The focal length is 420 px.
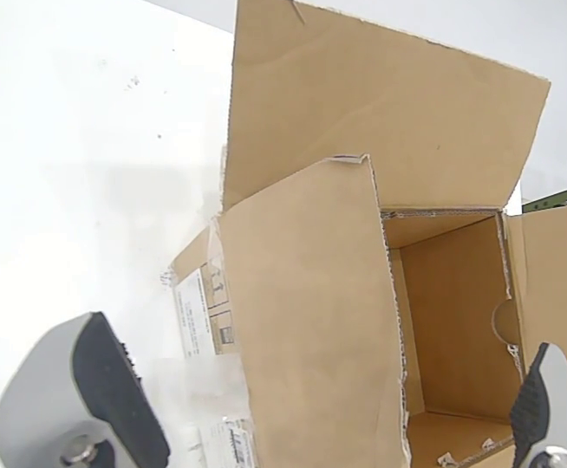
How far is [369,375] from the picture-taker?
18.3 centimetres

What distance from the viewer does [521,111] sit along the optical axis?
35.7cm

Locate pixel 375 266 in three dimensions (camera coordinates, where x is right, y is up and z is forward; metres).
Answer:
(0.043, -0.015, 0.191)

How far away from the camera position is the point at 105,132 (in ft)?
1.407

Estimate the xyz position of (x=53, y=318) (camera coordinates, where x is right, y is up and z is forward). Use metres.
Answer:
(-0.196, -0.071, 0.360)

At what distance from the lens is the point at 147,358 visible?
15.12 inches

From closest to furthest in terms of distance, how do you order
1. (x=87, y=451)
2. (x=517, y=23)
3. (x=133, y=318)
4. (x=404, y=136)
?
1. (x=87, y=451)
2. (x=404, y=136)
3. (x=133, y=318)
4. (x=517, y=23)

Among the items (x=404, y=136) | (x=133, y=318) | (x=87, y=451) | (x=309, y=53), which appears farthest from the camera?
(x=133, y=318)

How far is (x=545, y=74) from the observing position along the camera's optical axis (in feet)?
7.335

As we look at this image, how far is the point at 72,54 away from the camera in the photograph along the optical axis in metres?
0.435

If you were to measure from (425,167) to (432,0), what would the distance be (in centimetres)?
185.2

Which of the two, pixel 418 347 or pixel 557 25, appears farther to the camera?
pixel 557 25

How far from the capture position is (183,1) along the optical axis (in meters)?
1.276

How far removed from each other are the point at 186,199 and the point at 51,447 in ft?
1.243

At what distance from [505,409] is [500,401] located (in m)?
0.010

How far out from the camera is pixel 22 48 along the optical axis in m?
0.416

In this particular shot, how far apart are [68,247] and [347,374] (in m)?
0.298

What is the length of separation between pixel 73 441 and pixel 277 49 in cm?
22.9

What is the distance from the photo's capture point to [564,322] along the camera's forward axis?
1.290ft

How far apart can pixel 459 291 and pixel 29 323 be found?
43.5 cm

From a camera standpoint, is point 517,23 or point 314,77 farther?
point 517,23

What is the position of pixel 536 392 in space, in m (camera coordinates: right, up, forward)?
(0.063, -0.038, 0.092)

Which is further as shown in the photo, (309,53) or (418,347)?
(418,347)
